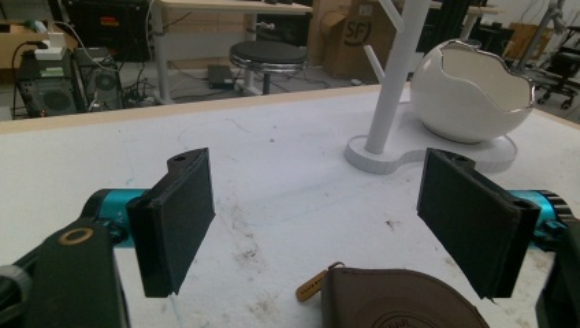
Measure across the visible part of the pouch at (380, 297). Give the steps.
True span ≈ 7.8 cm
Endpoints: (322, 297), (463, 297)
Span in the image = 463 − 322 = 141 px
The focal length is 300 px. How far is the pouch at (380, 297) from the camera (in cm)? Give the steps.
Depth = focal length × true span / span in the image = 300 × 7.8 / 141 = 16.6 cm
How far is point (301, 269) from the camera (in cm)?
19.3
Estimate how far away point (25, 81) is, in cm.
106.3
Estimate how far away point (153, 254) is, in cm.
6.9
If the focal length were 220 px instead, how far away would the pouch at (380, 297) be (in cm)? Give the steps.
Depth = focal length × true span / span in the image = 220 × 7.8 / 141 = 12.2 cm
